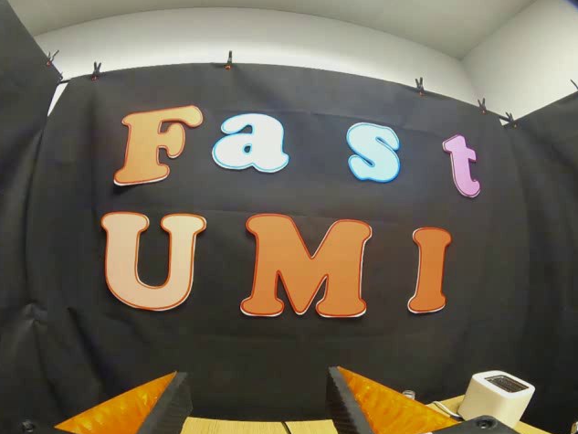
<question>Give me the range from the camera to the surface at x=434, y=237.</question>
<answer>~83.9 centimetres</answer>
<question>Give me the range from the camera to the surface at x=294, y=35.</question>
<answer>~146.3 centimetres</answer>
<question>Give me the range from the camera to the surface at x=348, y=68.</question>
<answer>~146.7 centimetres</answer>
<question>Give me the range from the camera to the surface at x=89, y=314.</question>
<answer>~64.7 centimetres</answer>
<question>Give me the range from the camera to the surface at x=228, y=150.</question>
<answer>~79.9 centimetres</answer>
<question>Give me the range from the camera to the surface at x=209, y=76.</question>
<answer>~86.4 centimetres</answer>
